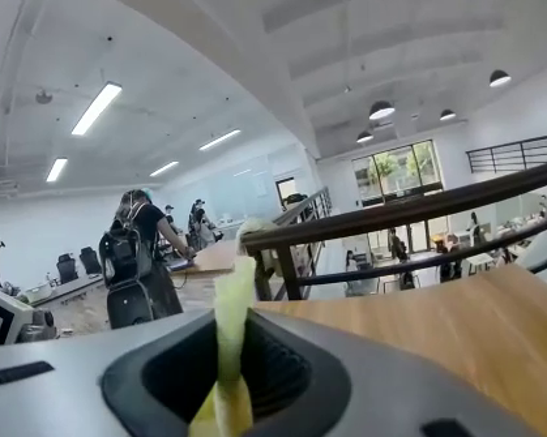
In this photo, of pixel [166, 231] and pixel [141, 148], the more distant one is pixel [141, 148].
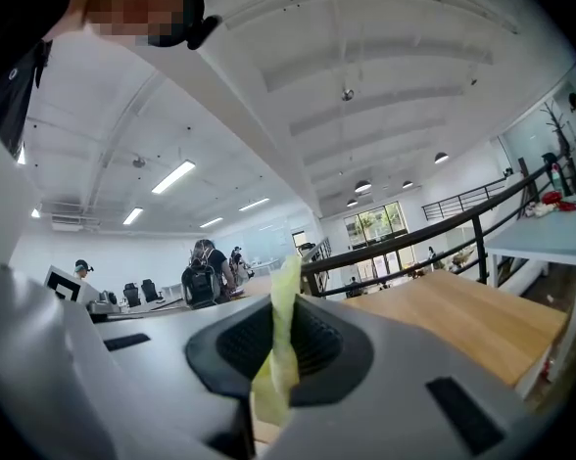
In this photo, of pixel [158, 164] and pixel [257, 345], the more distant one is pixel [158, 164].
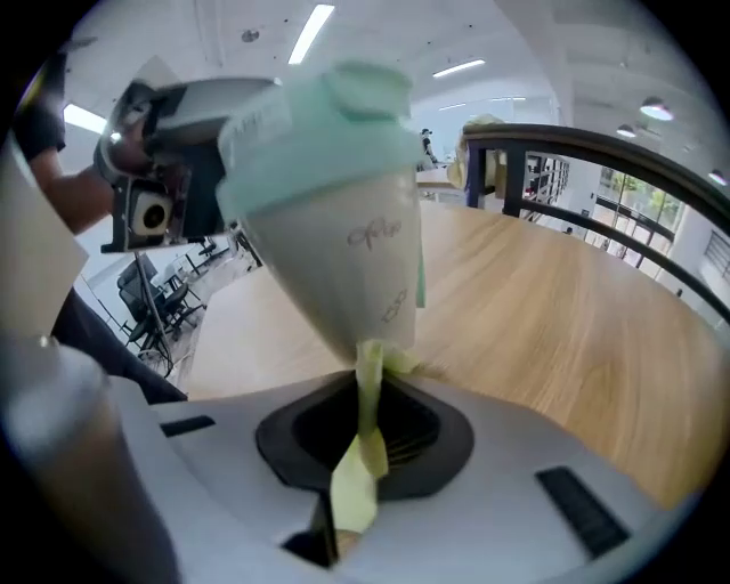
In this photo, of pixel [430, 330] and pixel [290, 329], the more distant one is pixel [290, 329].
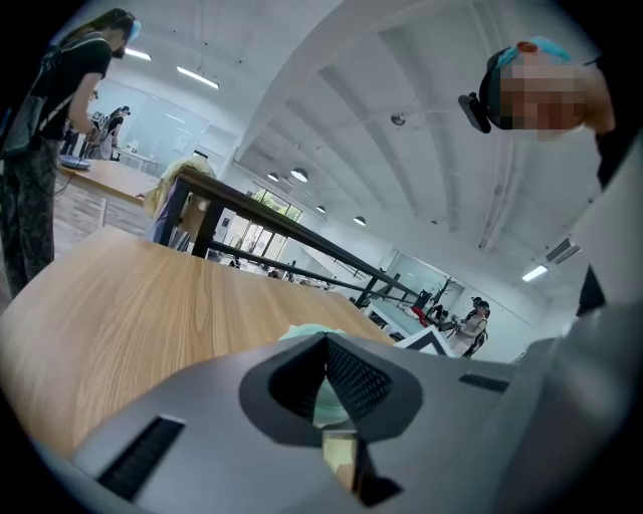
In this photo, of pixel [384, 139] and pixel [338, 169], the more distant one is pixel [338, 169].
